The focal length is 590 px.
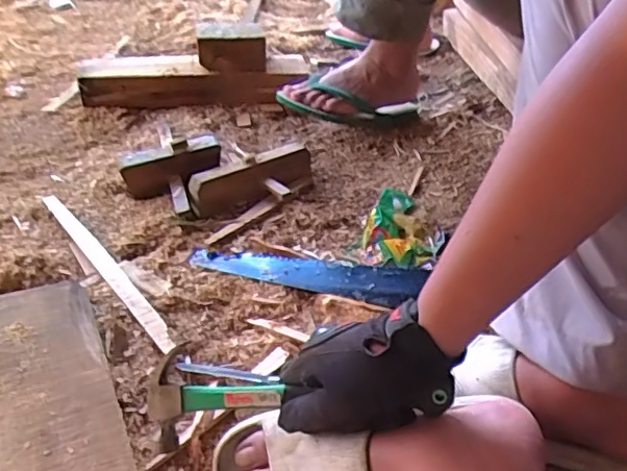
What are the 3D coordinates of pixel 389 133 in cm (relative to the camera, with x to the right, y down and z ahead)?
(13.2, -17.7, 102.6)

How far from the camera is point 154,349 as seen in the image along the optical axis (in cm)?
64.8

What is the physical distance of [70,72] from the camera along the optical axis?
1.152 metres

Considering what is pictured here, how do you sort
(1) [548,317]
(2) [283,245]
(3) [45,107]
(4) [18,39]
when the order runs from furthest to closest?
1. (4) [18,39]
2. (3) [45,107]
3. (2) [283,245]
4. (1) [548,317]

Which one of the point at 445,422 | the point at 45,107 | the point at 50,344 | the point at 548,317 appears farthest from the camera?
the point at 45,107

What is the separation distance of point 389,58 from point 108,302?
0.596 metres

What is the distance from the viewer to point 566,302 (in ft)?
1.735

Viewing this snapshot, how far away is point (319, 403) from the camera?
45.3cm

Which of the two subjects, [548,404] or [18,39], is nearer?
[548,404]

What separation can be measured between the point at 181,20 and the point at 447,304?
116.0 centimetres

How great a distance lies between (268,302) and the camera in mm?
720

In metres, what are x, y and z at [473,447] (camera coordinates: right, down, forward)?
(0.120, 0.159, 0.441)

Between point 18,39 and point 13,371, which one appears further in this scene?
point 18,39

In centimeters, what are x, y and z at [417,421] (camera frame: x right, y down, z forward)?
(8.4, 15.1, 47.8)

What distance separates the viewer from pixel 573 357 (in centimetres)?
52.2

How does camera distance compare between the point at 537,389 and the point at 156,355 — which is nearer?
the point at 537,389

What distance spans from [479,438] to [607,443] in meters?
0.175

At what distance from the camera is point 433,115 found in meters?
1.078

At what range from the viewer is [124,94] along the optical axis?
1.041m

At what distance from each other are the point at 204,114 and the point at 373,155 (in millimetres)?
303

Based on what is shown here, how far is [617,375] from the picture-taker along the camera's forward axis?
504 mm

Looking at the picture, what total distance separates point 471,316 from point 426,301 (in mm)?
36

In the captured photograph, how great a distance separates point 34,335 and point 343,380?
0.361 meters
